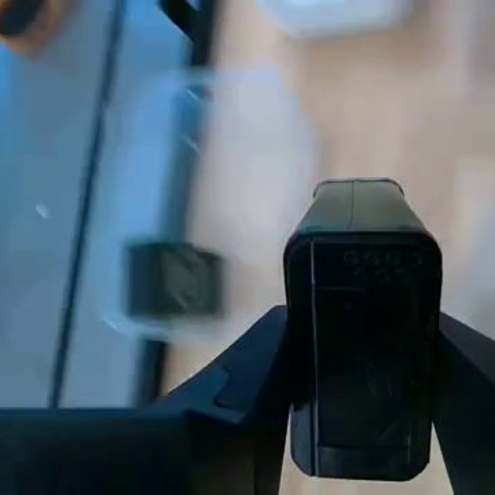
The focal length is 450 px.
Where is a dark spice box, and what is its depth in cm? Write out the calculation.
Pixel: (362, 323)
Edges: (290, 330), (437, 330)
Size in pixels = 437 − 290 = 147 px
True size ≈ 2.8 cm
Depth = focal length × true size / size in pixels = 450 × 2.8 / 147 = 8.6 cm
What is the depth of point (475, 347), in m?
0.08
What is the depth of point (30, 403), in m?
1.67
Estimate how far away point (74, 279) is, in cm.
165.0
